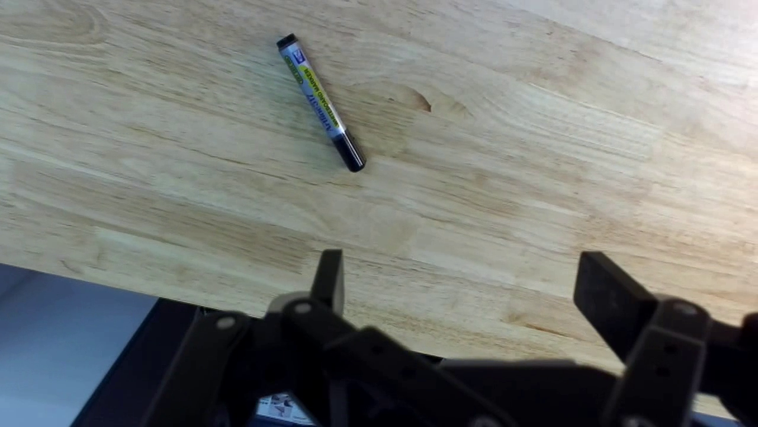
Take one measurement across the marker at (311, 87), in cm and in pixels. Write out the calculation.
Physical size ≈ 12.8 cm
Endpoints: (283, 37), (359, 171)
Size in the image = √((359 - 283)² + (171 - 37)²) = 154 px
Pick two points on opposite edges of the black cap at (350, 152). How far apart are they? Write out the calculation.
Physical size ≈ 3.7 cm
Endpoints: (340, 134), (361, 170)
Size in the image = √((361 - 340)² + (170 - 134)²) = 42 px
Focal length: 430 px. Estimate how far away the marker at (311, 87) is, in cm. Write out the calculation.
Distance from the camera = focal length · physical size / size in the image = 430 · 12.8 / 154 = 35.7 cm
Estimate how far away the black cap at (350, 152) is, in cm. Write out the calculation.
Distance from the camera = focal length · physical size / size in the image = 430 · 3.7 / 42 = 37.9 cm
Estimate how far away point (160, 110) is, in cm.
38.5
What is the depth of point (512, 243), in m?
0.46
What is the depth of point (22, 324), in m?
0.97
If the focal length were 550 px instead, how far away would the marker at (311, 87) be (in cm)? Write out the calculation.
Distance from the camera = focal length · physical size / size in the image = 550 · 12.8 / 154 = 45.7 cm
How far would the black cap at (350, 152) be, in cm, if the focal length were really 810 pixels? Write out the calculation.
Distance from the camera = focal length · physical size / size in the image = 810 · 3.7 / 42 = 71.4 cm
